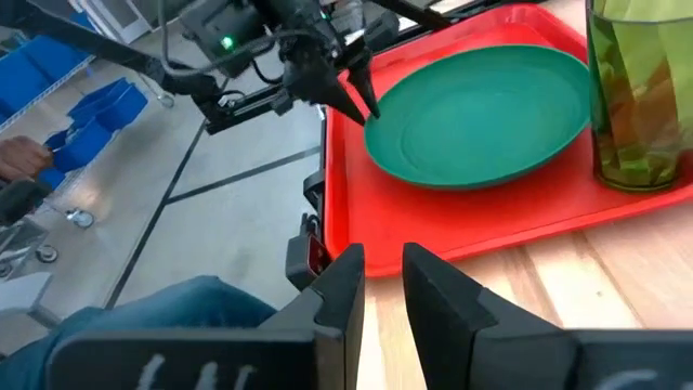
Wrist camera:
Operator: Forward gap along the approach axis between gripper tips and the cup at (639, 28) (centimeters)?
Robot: 12.6 cm
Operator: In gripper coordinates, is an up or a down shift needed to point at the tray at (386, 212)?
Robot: down
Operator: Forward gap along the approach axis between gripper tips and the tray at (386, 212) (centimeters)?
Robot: 26.5 cm
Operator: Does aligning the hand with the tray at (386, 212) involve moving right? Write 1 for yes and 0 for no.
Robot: 1
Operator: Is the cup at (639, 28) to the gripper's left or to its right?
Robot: right
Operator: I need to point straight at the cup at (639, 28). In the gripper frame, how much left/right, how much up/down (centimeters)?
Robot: right 15.7 cm / up 7.6 cm
